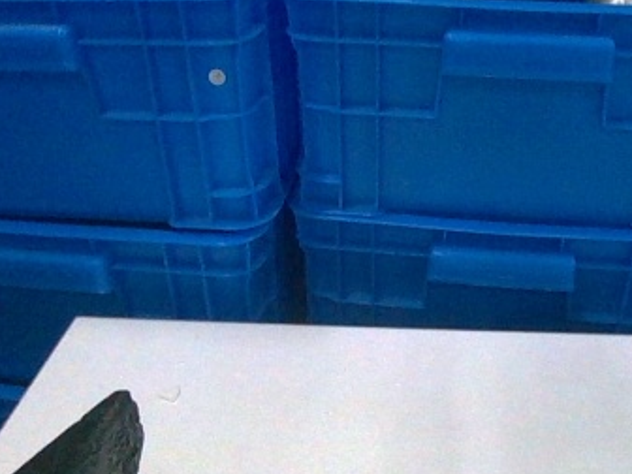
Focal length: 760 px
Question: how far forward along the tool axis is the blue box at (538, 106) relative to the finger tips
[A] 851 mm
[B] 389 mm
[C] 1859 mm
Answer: [B]

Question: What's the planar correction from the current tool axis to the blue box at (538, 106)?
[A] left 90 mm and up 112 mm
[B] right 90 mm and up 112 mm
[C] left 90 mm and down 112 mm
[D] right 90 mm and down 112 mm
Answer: [D]

